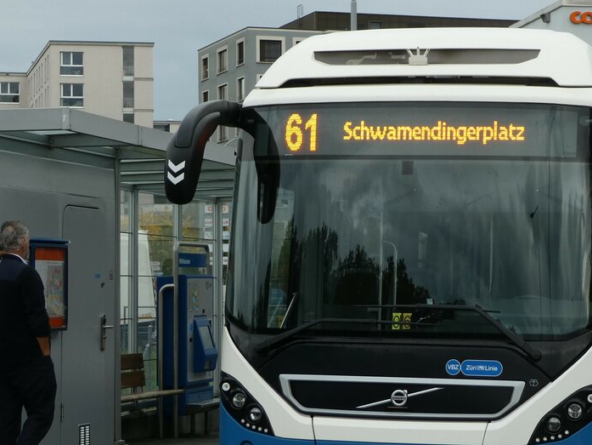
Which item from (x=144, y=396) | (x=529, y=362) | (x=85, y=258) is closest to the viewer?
(x=529, y=362)

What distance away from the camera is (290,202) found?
356 inches

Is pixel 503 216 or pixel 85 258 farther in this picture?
pixel 85 258

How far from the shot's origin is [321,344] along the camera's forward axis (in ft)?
28.9

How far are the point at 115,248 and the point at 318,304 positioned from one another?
3.89 metres

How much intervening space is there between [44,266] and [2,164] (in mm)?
891

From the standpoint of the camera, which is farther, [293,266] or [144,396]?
[144,396]

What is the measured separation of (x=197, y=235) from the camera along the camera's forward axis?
16367 millimetres

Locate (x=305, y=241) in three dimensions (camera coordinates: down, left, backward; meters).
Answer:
(0.11, -0.06, -8.95)

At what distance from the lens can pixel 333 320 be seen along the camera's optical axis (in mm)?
8849

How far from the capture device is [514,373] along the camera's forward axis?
27.8ft

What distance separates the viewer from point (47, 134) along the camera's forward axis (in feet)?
35.3

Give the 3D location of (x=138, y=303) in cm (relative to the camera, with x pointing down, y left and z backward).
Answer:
(82, 160, -1488)

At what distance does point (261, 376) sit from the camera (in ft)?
29.4

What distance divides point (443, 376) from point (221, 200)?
8.71 m

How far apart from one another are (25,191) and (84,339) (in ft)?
4.80

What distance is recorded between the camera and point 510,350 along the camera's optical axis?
8508 mm

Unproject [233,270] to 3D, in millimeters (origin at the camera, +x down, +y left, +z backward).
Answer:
(297, 386, -9118)

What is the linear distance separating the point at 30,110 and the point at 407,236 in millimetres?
3183

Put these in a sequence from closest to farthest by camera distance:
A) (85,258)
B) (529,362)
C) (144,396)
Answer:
(529,362) < (85,258) < (144,396)

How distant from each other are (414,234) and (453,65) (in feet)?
3.87

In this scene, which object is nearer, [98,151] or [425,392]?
[425,392]

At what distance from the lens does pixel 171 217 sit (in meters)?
15.7
